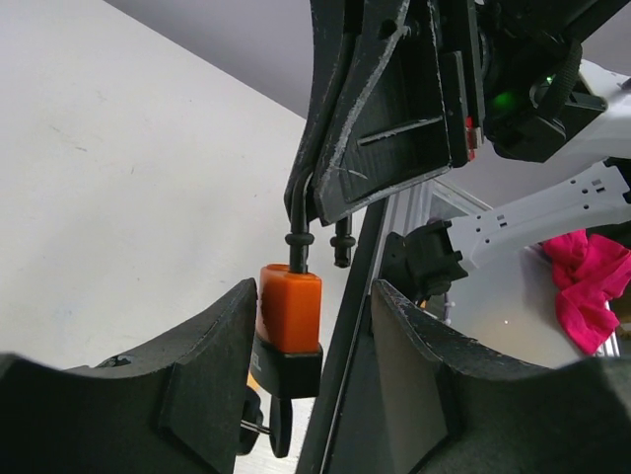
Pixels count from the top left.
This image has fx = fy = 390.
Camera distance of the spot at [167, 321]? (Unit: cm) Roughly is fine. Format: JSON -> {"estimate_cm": 45}
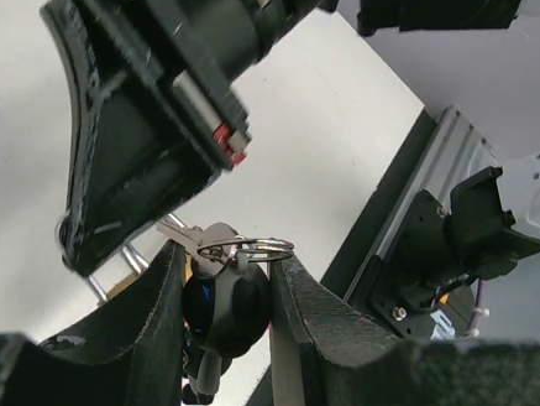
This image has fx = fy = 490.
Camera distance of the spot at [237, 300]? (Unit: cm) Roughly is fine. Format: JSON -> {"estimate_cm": 12}
